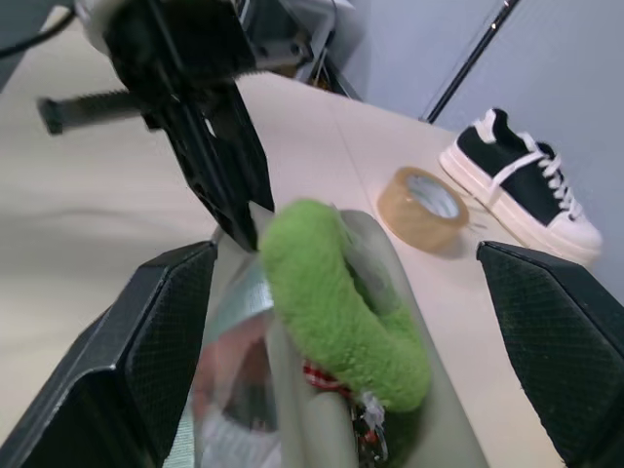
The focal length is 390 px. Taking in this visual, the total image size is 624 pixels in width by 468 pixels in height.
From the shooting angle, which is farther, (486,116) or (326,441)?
(486,116)

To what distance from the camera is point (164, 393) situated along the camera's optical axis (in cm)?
6.7

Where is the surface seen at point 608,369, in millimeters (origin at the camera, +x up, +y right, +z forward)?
(-22, 48, 61)

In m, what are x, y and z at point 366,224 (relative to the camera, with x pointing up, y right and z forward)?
(0.004, 0.026, 0.174)

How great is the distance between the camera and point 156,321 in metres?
0.07

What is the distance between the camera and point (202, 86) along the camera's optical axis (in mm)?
149

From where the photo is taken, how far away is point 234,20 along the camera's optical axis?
0.16 meters

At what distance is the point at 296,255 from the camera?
3.71 inches

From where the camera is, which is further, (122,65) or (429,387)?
(122,65)

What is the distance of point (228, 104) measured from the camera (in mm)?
165

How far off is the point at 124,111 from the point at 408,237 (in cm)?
34.1

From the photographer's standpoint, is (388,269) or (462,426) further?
(388,269)

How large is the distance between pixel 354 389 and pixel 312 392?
12 millimetres

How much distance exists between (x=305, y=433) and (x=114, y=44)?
15.5cm

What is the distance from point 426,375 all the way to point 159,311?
7.2 centimetres

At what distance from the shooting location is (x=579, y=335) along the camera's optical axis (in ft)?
0.21

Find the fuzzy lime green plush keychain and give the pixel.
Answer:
(335,302)

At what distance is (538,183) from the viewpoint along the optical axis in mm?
539
